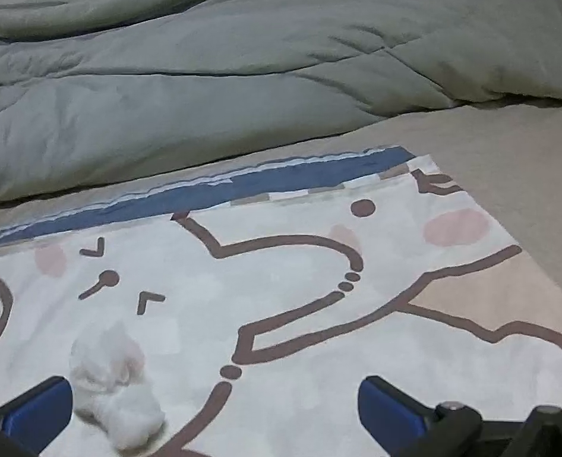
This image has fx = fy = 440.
Q1. What is the distance between the camera and the spot at (x=413, y=91)? (Unit: m)
A1. By my estimate, the spot at (x=413, y=91) is 0.648 meters from the camera.

Q2. I want to know how far the spot at (x=308, y=141) is from the camera. (Unit: m)
A2. By my estimate, the spot at (x=308, y=141) is 0.609 meters from the camera.

Q3. Compute the depth difference, the spot at (x=415, y=172) minus the spot at (x=383, y=419). (Unit: m)
A3. Relative to the spot at (x=383, y=419), the spot at (x=415, y=172) is further back by 0.345 meters.

